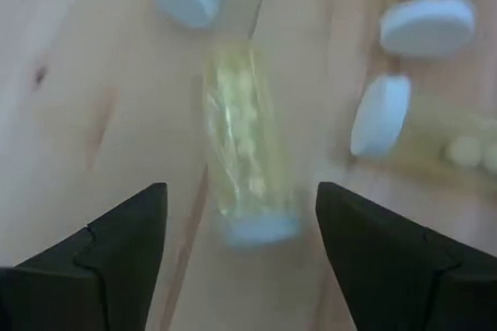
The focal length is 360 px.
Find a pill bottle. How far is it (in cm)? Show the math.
Position in the image: (448, 143)
Endpoints: (449, 182), (471, 111)
Span in pixels = √((471 - 449)² + (182 - 111)²) = 74 px
True span ≈ 2.6 cm
Distance from the camera = focal length × true span / span in pixels = 360 × 2.6 / 74 = 12.6 cm
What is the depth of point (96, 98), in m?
0.14
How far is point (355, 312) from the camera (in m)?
0.09
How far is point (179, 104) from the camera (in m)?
0.13
